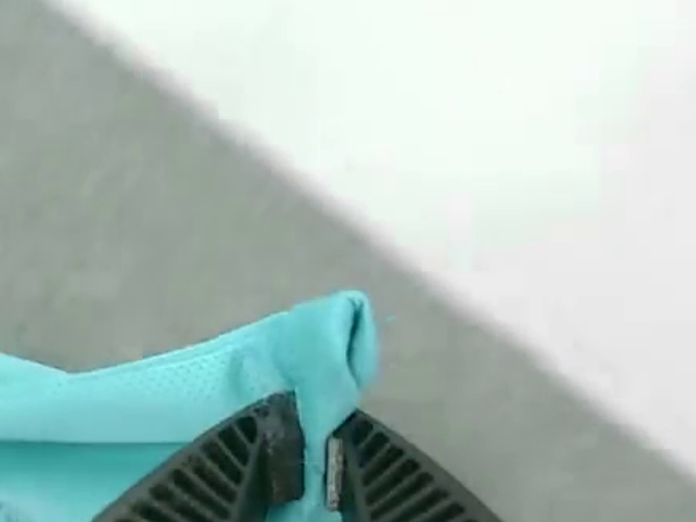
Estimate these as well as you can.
Q1. i need the depth for the spot at (376,278)
Use centimeters.
A1. 44.8

Q2. What's the distance between the spot at (606,516) and the spot at (59,364)? Use centimeters.
A2. 32.9

Q3. How far does the spot at (630,34) lie from the point of view of this shot? Use centimeters.
A3. 48.2

Q4. What's the distance from my viewpoint to the spot at (59,364)? Use centimeters.
A4. 35.2

